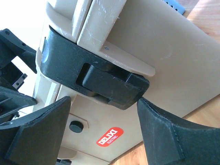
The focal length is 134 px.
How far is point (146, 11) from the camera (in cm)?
10.3
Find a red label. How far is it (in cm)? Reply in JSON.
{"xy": [110, 136], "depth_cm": 23.5}
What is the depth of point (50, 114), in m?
0.099
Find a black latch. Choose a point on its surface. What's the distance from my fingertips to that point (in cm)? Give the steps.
Where the fingertips would meet: pixel (103, 99), depth ~ 14.9 cm
Black latch: pixel (103, 80), depth ~ 11.9 cm
Forward = object depth - fingertip depth = 11.9 - 14.9 = -3.0 cm
Right of the fingertips ~ 0.1 cm
Down from the fingertips ~ -2.0 cm
Distance = sqrt(forward**2 + right**2 + down**2) = sqrt((-3.0)**2 + 0.1**2 + (-2.0)**2) = 3.6 cm
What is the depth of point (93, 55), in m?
0.108
